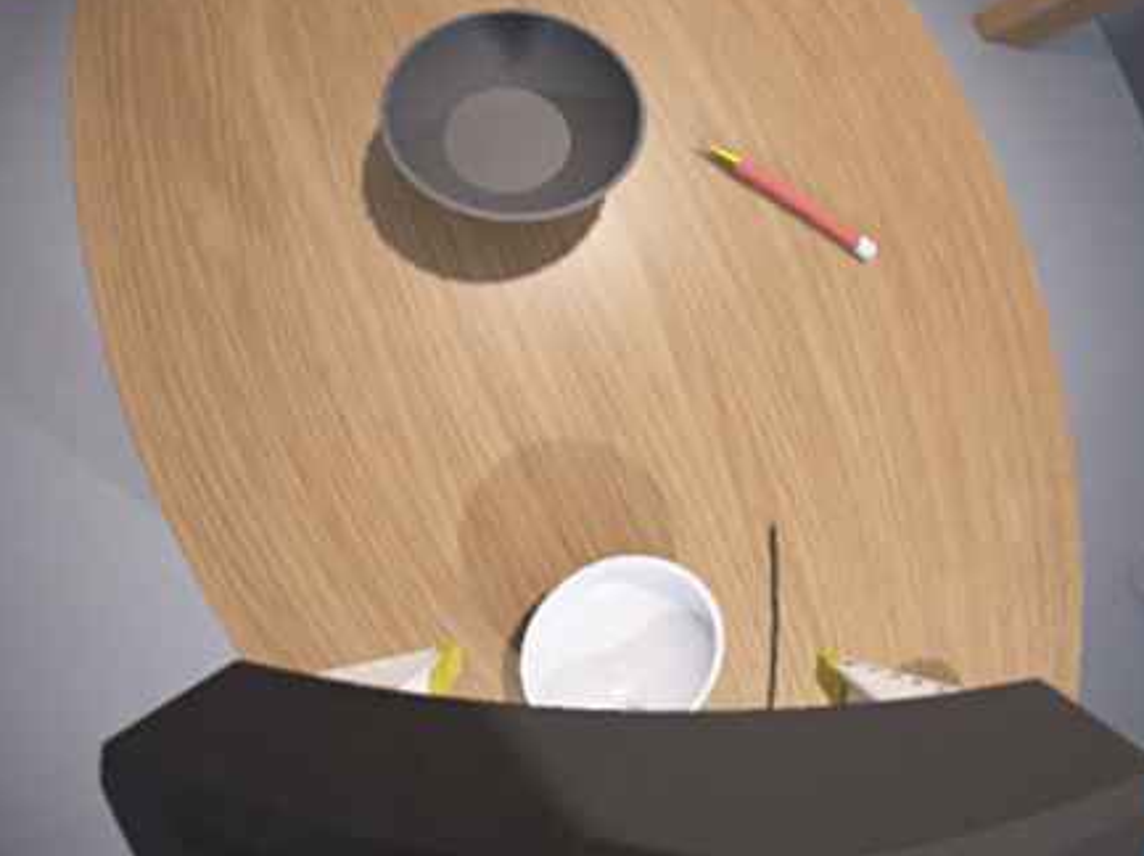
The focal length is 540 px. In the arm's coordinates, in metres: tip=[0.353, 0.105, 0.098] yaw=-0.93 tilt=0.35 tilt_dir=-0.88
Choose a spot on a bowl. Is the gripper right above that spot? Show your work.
Bowl: pixel (624, 638)
Where the gripper would land: (570, 585)
Gap right in the image ≈ 0.030 m
Gap up in the image ≈ -0.033 m
Image right, in the arm's axes = (cos(yaw), sin(yaw)) = (cos(-0.93), sin(-0.93)) = (0.598, -0.802)
Image up, in the arm's axes = (-sin(yaw), cos(yaw)) = (0.802, 0.598)
Move = gap right × image right + gap up × image up = 0.030 × (0.598, -0.802) + (-0.033) × (0.802, 0.598) = (-0.009, -0.044) m
Goal = tip + move = (0.353, 0.105) + (-0.009, -0.044) = (0.344, 0.061) m
Length of the move = √((-0.009)² + (-0.044)²) = 0.045 m
Lined up (within 0.02 m)? 0.045 ≥ 0.02, so no
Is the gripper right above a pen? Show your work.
Pen: pixel (793, 199)
Where the gripper would land: (570, 585)
Gap right in the image ≈ 0.122 m
Gap up in the image ≈ 0.200 m
Image right, in the arm's axes = (cos(yaw), sin(yaw)) = (cos(-0.93), sin(-0.93)) = (0.598, -0.802)
Image up, in the arm's axes = (-sin(yaw), cos(yaw)) = (0.802, 0.598)
Move = gap right × image right + gap up × image up = 0.122 × (0.598, -0.802) + 0.200 × (0.802, 0.598) = (0.233, 0.022) m
Goal = tip + move = (0.353, 0.105) + (0.233, 0.022) = (0.586, 0.127) m
Length of the move = √(0.233² + 0.022²) = 0.234 m
Lined up (within 0.02 m)? 0.234 ≥ 0.02, so no
